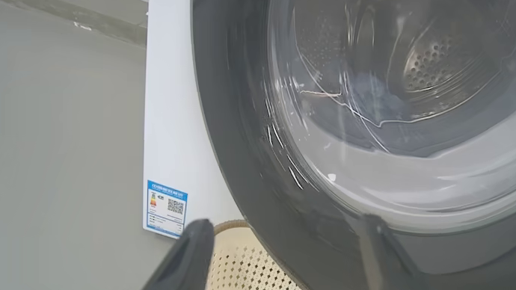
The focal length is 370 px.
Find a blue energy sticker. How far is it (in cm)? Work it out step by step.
Location: (166, 198)
Endpoints: (147, 206), (185, 211)
Size in the image = sqrt((185 - 147)**2 + (211 - 206)**2) = 38 px
Physical size ~ 6.4 cm
Depth = focal length * physical size / size in the image = 370 * 6.4 / 38 = 62.3 cm
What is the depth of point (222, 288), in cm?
57.9
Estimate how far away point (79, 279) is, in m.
0.54
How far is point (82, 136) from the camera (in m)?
0.79
